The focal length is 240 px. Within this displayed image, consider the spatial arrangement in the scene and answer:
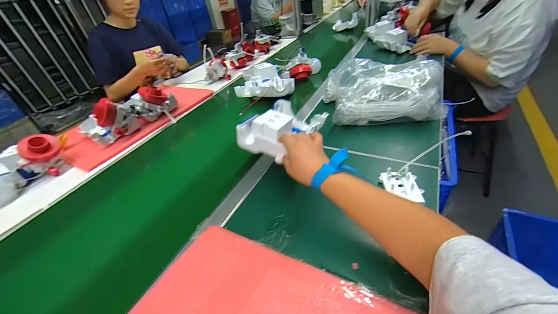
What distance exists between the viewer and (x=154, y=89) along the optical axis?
0.82m

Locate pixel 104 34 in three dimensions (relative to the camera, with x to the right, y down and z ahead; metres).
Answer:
(-0.765, -0.537, 1.059)

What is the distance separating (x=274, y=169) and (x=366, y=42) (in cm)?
107.7

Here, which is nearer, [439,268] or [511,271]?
[511,271]

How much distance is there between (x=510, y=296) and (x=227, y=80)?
110.1 centimetres

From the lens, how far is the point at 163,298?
0.36m

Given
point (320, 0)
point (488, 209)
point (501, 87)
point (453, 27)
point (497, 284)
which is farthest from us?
point (320, 0)

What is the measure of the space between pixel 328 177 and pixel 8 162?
3.021ft

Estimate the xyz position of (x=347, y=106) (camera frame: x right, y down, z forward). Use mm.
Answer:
(179, -132, 629)

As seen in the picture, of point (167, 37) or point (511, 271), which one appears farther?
point (167, 37)

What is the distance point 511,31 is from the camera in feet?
2.66

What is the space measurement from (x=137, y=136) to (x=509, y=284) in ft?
2.98

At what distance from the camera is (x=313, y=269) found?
367mm

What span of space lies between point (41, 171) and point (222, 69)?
0.72 metres

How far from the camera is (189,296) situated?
0.35m

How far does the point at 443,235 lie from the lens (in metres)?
0.30

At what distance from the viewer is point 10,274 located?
0.47 m

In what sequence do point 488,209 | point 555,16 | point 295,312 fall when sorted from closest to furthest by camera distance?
point 295,312, point 555,16, point 488,209

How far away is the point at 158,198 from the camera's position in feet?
2.79

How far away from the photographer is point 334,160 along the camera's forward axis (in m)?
0.39

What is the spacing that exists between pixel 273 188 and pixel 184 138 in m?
0.60

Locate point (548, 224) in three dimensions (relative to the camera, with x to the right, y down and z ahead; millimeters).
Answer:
(942, 238, 846)

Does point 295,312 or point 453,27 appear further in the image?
point 453,27
